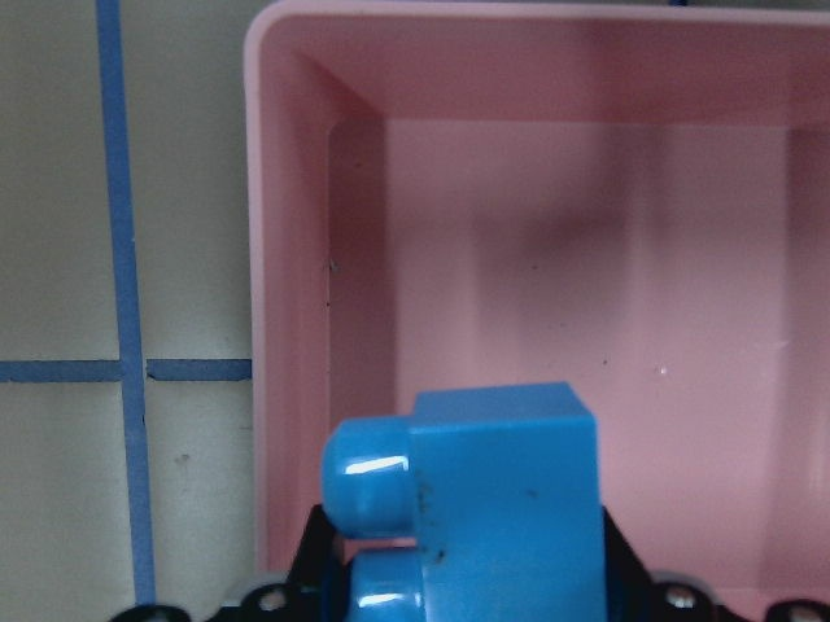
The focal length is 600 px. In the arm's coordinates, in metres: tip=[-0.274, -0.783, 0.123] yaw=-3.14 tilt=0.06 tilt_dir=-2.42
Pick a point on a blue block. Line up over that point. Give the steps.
Blue block: pixel (485, 476)
Going straight down, the gripper lands at: (465, 529)
Gap right in the image ≈ 0.002 m
Gap up in the image ≈ 0.025 m
Image right, in the arm's axes = (cos(yaw), sin(yaw)) = (cos(-3.14), sin(-3.14)) = (-1.000, -0.002)
Image up, in the arm's axes = (-sin(yaw), cos(yaw)) = (0.002, -1.000)
Move = gap right × image right + gap up × image up = 0.002 × (-1.000, -0.002) + 0.025 × (0.002, -1.000) = (-0.002, -0.025) m
Goal = tip + move = (-0.274, -0.783) + (-0.002, -0.025) = (-0.276, -0.808) m
Distance to move = √((-0.002)² + (-0.025)²) = 0.025 m
Already lined up (within 0.02 m)? 0.025 ≥ 0.02, so no
